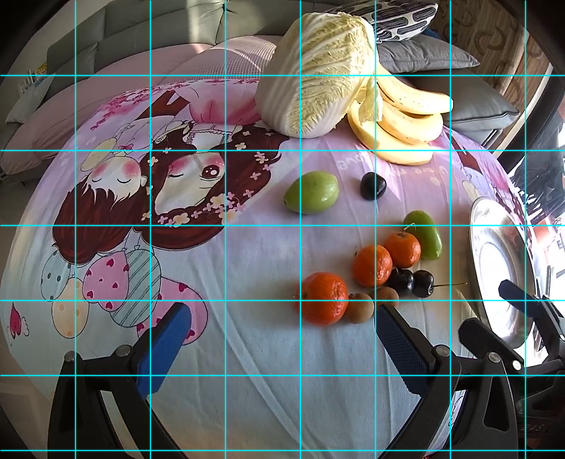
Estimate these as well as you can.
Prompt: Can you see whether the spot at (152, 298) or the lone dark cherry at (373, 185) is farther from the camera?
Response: lone dark cherry at (373, 185)

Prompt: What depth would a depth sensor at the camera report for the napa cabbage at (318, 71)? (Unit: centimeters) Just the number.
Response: 15.2

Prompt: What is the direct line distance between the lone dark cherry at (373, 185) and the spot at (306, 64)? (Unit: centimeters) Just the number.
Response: 14.2

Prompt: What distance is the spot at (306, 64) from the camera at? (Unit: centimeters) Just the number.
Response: 14.9

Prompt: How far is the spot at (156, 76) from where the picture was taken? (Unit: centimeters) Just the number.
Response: 39.2

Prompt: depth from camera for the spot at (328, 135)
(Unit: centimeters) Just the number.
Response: 25.9

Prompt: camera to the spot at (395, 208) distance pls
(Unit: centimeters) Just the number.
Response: 22.1

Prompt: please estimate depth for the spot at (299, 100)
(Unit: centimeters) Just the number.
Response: 18.7

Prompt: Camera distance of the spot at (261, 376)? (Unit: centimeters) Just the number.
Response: 14.0

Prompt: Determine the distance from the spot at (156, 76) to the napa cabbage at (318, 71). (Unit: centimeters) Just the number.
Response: 54.5

